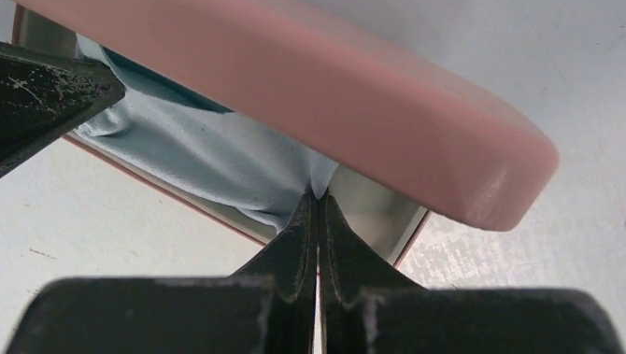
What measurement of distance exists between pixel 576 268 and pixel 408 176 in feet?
0.291

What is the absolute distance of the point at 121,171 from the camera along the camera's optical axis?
0.177m

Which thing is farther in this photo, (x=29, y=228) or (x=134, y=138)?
(x=29, y=228)

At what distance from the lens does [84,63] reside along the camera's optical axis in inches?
5.56

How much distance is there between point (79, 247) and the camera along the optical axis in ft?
0.657

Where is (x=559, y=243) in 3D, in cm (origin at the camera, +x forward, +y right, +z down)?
(13.7, 8.5, 2.3)

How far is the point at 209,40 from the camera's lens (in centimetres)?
9.0

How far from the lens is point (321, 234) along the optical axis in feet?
0.342

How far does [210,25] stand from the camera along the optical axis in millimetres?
89

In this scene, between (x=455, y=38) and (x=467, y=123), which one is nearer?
(x=467, y=123)

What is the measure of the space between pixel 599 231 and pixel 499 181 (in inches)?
2.69

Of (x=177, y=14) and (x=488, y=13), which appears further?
(x=488, y=13)

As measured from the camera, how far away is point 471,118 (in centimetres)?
8.9

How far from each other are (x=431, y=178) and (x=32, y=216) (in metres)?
0.200

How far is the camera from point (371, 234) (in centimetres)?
15.2

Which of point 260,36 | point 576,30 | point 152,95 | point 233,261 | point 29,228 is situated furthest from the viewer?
point 29,228

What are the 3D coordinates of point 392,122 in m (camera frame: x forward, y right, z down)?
(0.090, 0.018, -0.012)

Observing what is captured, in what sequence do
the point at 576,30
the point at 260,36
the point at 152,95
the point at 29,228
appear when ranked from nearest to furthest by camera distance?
the point at 260,36, the point at 576,30, the point at 152,95, the point at 29,228

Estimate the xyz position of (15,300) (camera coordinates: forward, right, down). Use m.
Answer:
(0.228, -0.165, 0.068)

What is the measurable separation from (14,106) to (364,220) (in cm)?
12.3

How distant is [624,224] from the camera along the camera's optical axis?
5.08 inches

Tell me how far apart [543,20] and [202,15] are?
97 mm

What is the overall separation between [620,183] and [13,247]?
271 millimetres
